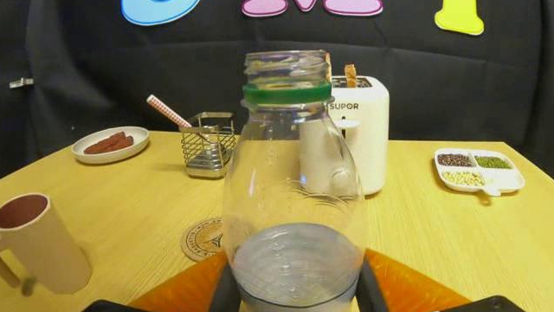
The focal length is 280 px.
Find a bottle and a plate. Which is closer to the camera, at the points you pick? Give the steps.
Bottle: at (294, 224), depth ≈ 9.1 cm
Plate: at (140, 133), depth ≈ 64.4 cm
Comparison: 9.1 < 64.4
Answer: bottle
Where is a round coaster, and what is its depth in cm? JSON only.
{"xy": [202, 237], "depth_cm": 28.4}
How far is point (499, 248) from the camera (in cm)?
23.9
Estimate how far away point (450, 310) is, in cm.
6.6
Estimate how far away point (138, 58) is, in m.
0.716
